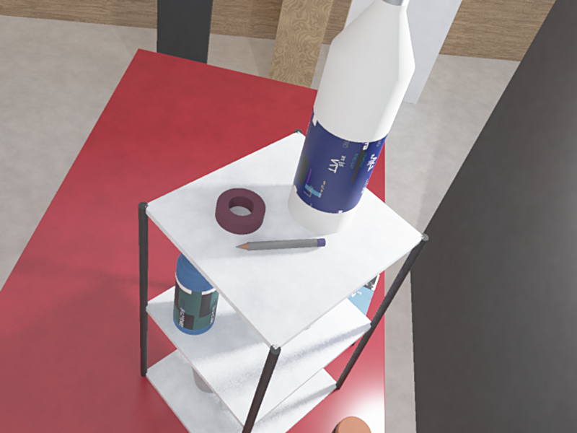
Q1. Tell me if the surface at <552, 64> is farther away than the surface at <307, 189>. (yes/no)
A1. Yes

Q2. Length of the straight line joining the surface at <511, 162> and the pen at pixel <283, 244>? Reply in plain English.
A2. Going straight from the surface at <511, 162> to the pen at pixel <283, 244> covers 102.8 centimetres.

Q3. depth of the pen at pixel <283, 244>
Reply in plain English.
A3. The distance between the camera and the pen at pixel <283, 244> comes out to 67.6 centimetres.

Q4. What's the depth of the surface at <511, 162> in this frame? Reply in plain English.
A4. Seen from the camera, the surface at <511, 162> lies at a depth of 149.3 centimetres.

